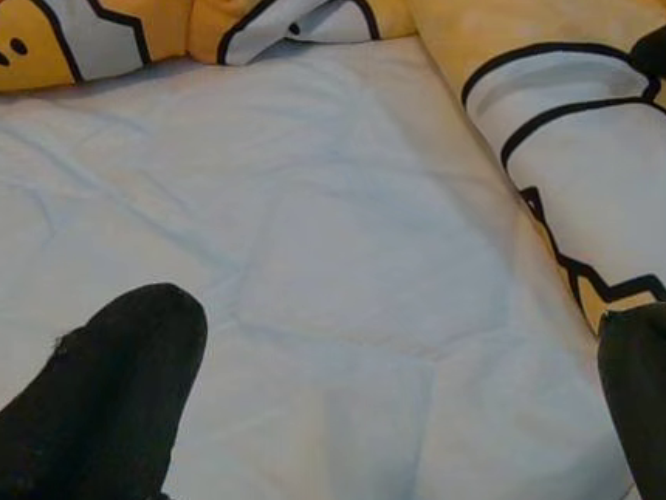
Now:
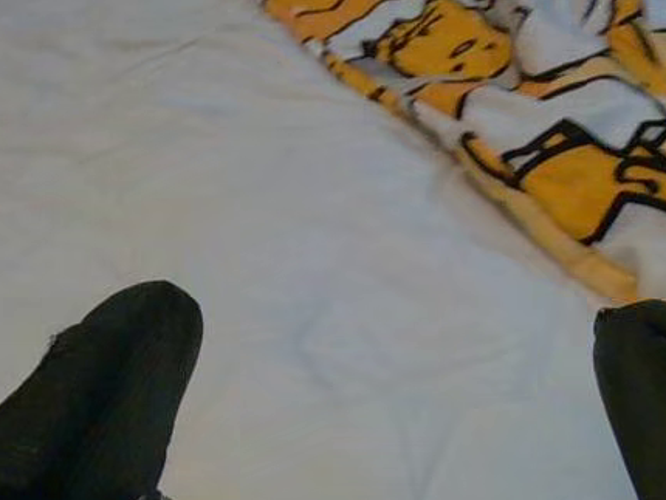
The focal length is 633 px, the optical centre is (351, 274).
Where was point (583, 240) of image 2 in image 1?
hidden
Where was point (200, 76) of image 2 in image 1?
out of view
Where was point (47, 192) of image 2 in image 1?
out of view
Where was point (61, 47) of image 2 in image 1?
out of view
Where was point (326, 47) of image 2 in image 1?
out of view
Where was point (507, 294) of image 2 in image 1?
hidden
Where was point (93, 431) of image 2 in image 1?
on the gripper
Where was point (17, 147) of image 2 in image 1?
out of view
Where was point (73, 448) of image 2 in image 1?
on the gripper
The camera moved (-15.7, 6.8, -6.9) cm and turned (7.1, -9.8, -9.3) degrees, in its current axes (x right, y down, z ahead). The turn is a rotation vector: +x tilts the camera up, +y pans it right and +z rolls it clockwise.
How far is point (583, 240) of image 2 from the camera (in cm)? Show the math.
Same point in image 1: hidden, so can't triangulate
Depth by eye ≈ 33.0 cm
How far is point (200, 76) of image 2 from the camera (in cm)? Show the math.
Same point in image 1: out of view, so can't triangulate
Depth by eye ≈ 57.7 cm
